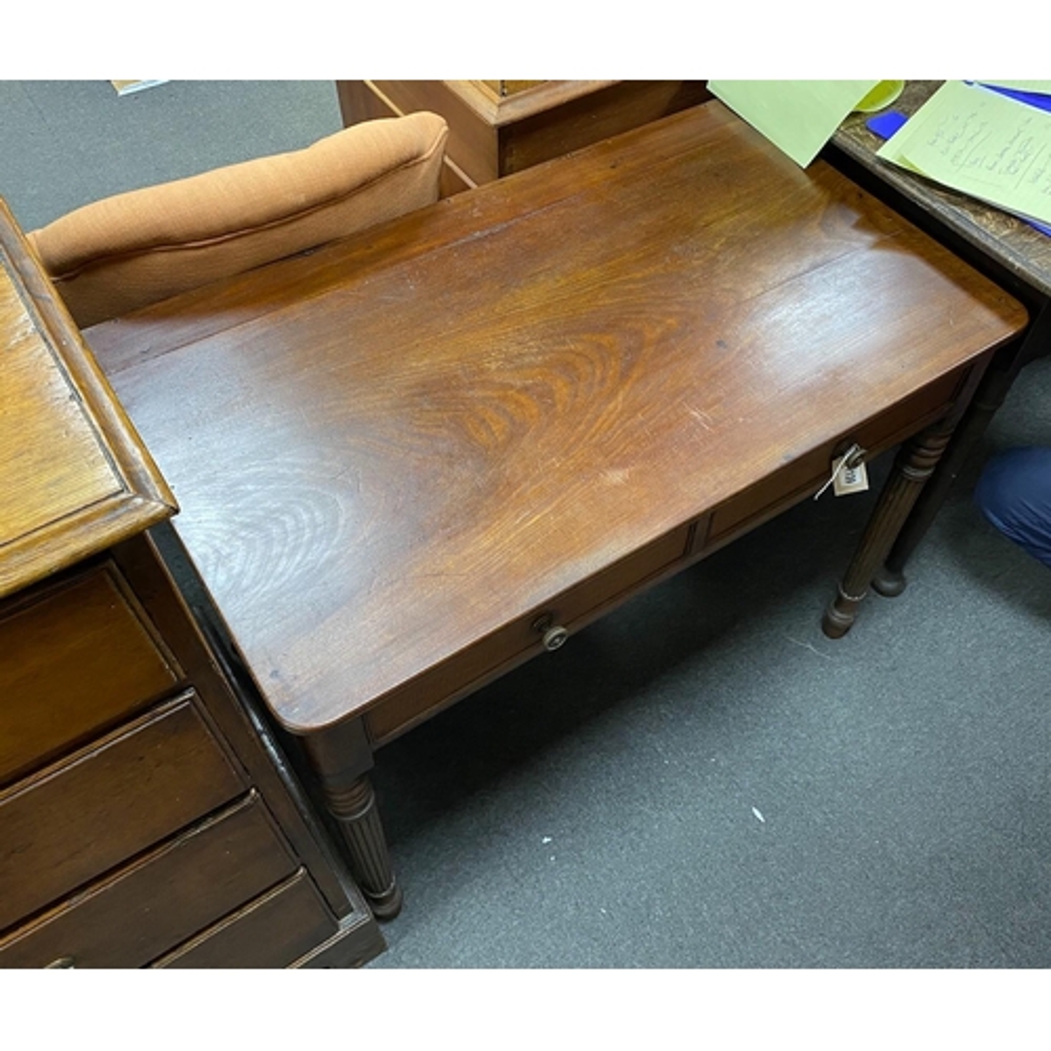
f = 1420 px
Q1. Range to the wooden cabinet near (518, 114) (metres)? Number only.
A1. 2.18

Q2. Range to pixel (310, 400) (metres)? Number only.
A2. 1.83

Q3. Range to pixel (392, 497) (metres)? Number only.
A3. 1.75

Q4. Range to pixel (753, 276) (metres)? Number only.
A4. 1.98

Q5. Range to pixel (268, 293) (metres)? Number only.
A5. 1.94

Q6. Estimate, in the real 3D scene, the distance from the wooden cabinet near (518, 114) to pixel (268, 293). [metres] Number only.
A6. 0.52

Q7. What's the as-the-crow-flies distance from pixel (392, 497) to pixel (310, 400) (metres)? Number only.
A7. 0.19

